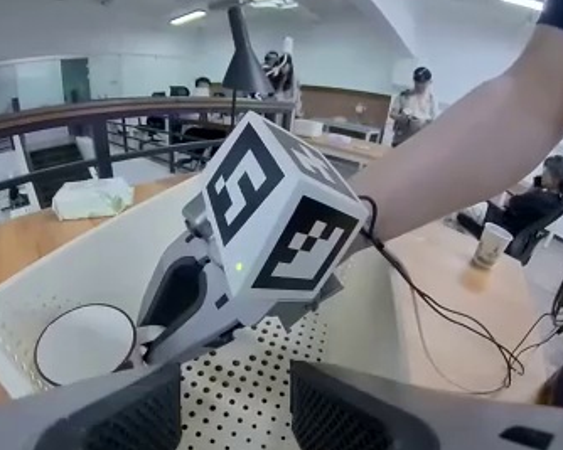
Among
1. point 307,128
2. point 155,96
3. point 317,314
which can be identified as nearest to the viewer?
point 317,314

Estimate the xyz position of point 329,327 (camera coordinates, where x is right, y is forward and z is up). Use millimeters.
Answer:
(65, 319, -132)

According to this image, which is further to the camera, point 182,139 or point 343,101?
point 343,101

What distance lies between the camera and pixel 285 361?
10.43 inches

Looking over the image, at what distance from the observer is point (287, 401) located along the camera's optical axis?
0.22 m

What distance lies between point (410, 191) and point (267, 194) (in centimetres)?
13.0

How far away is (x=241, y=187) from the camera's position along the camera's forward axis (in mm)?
124

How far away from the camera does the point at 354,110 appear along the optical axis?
15.699 ft

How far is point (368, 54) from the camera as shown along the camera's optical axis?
419.0 centimetres

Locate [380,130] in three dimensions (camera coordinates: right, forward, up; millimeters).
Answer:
(1874, 4642, 1761)

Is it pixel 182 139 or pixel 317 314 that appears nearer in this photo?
pixel 317 314

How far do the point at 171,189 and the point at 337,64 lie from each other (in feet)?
17.66

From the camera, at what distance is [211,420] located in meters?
0.19

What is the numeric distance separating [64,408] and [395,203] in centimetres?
21.6

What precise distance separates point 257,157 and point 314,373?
0.10 m

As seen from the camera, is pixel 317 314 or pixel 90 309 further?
pixel 317 314

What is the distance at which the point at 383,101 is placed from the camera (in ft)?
14.52

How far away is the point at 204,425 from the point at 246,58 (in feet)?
2.52

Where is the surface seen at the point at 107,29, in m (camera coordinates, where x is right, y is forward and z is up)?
(-3.516, 3.918, 4.333)

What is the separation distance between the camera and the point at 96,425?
1.42 inches

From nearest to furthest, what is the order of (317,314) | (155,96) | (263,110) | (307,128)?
(317,314), (155,96), (263,110), (307,128)

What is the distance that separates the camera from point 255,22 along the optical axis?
4.83 metres

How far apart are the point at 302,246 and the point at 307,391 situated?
0.209ft
